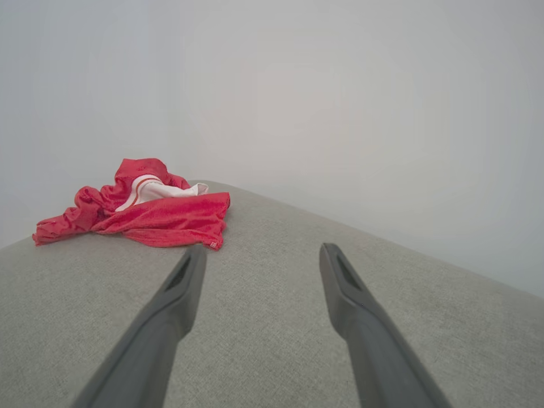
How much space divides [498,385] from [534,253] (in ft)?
0.96

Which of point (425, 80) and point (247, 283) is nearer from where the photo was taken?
point (247, 283)

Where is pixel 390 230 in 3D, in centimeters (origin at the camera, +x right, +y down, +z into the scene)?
(22.3, 5.1, 54.1)

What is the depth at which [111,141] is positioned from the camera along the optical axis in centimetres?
86.4

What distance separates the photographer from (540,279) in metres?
0.42

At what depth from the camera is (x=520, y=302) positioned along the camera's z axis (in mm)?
311

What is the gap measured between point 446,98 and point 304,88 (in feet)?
0.80

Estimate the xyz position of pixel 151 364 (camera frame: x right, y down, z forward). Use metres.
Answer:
(-0.027, 0.037, 0.062)

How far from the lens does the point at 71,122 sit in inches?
30.17

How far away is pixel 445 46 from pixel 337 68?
0.16 meters

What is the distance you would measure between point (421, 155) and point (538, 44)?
0.19 metres

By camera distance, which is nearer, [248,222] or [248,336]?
[248,336]

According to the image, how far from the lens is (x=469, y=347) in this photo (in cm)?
25.2

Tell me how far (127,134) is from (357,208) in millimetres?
750

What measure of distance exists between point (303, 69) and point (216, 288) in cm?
43.2

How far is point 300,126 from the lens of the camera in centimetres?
58.2

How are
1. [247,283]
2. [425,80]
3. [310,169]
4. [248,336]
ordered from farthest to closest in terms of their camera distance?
[310,169] > [425,80] > [247,283] > [248,336]

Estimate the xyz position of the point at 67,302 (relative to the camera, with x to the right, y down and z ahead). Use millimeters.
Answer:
(-227, 109, 294)

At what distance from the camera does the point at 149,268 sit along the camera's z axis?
33.5 centimetres

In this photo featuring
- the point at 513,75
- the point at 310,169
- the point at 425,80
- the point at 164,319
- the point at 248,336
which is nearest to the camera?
the point at 164,319

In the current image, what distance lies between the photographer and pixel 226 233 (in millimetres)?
401

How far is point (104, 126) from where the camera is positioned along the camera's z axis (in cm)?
83.2

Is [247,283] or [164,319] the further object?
[247,283]
